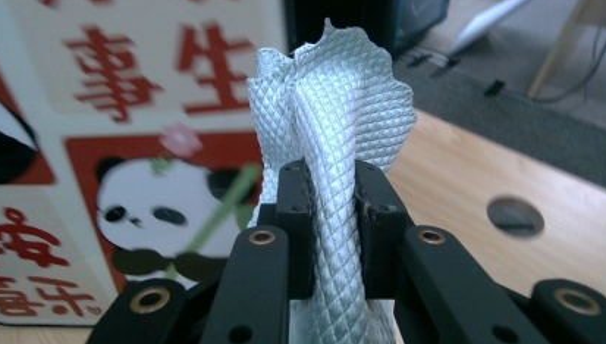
Which one's nearer, the board located at (131, 141) or the cloth located at (332, 119)? Answer: The cloth.
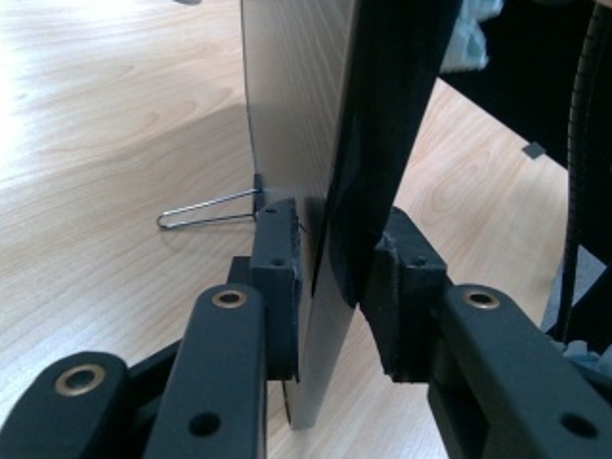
Which one's nearer, the point at (259, 272) or the point at (12, 199)? Answer: The point at (259, 272).
